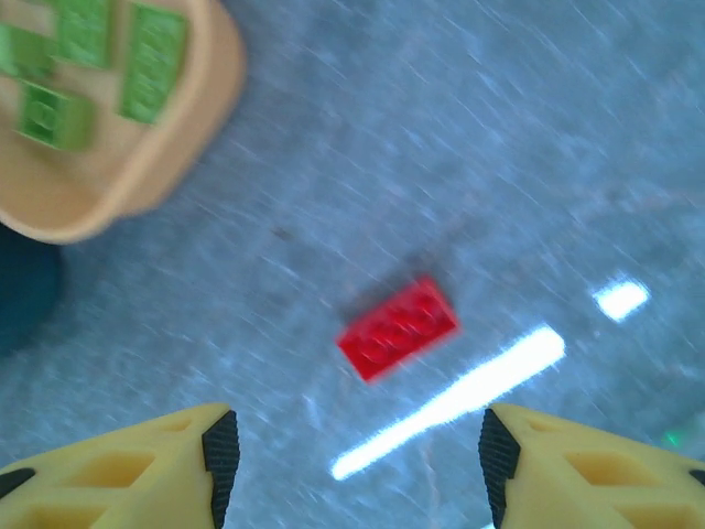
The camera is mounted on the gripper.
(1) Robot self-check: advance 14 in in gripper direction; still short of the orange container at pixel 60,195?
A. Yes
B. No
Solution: B. No
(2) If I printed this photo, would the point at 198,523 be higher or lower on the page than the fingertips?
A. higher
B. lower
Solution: B. lower
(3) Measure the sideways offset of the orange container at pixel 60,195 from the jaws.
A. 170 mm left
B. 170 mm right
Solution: A. 170 mm left
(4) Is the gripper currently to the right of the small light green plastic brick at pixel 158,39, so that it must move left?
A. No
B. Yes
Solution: B. Yes
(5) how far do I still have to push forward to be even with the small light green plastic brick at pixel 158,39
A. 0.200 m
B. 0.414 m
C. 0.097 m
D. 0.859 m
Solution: A. 0.200 m
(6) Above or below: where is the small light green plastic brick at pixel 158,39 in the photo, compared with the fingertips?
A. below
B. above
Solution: B. above
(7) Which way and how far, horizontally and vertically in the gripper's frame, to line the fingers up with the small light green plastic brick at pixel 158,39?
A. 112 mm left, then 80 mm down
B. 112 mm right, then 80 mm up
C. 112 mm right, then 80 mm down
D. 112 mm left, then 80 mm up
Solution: D. 112 mm left, then 80 mm up
